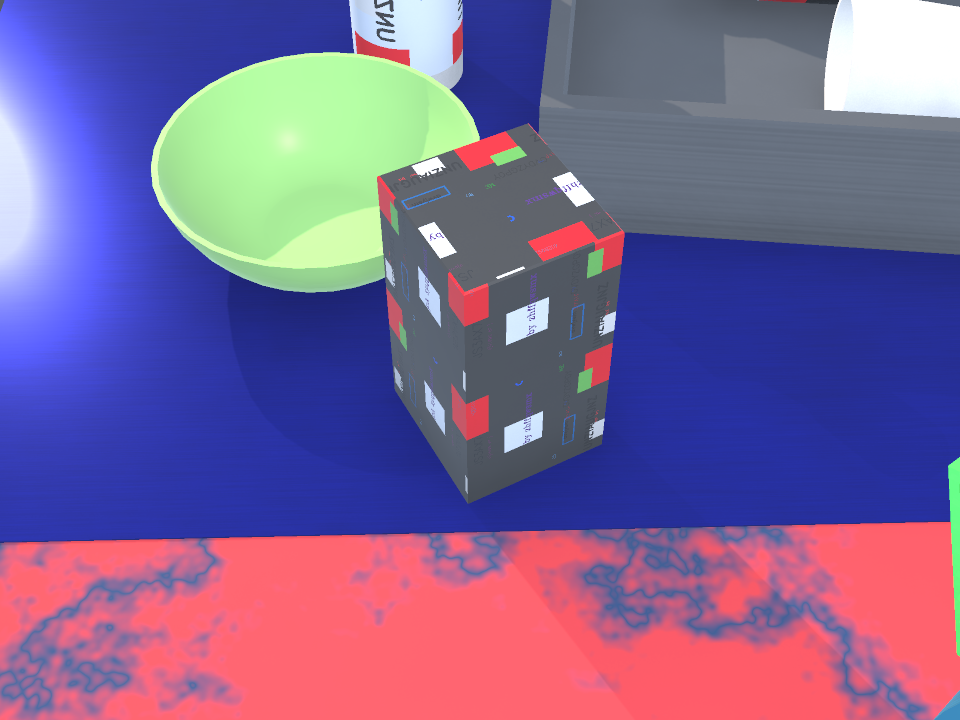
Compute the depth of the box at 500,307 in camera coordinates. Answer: Approx. 18.3 inches.
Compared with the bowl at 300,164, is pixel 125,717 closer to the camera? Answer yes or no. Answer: Yes.
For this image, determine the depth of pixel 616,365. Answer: Approx. 23.5 inches.
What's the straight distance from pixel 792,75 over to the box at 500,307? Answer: Approx. 13.5 inches.
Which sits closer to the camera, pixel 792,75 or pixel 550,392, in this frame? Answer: Pixel 550,392.
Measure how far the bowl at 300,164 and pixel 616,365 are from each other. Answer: Approx. 7.9 inches.
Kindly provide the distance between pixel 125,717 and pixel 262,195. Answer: Approx. 11.0 inches.
